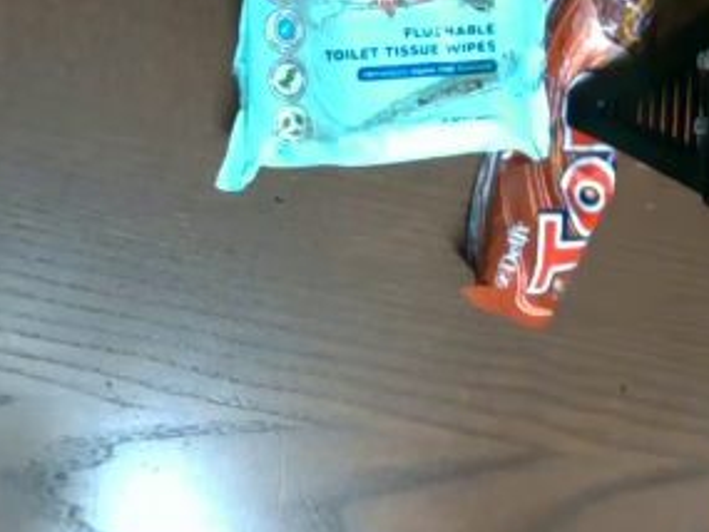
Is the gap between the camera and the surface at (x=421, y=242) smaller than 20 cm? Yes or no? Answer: No.
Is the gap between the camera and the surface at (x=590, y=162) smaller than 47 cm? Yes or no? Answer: Yes.
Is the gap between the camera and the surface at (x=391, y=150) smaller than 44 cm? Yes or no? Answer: Yes.
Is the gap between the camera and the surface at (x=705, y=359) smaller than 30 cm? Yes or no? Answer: No.
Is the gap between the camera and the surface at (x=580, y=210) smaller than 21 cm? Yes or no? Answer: No.
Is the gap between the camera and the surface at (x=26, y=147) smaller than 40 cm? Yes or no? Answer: Yes.
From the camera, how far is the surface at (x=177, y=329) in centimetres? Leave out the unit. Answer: 30.8
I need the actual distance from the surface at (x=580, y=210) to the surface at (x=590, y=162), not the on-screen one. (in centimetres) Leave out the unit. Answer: 1.8
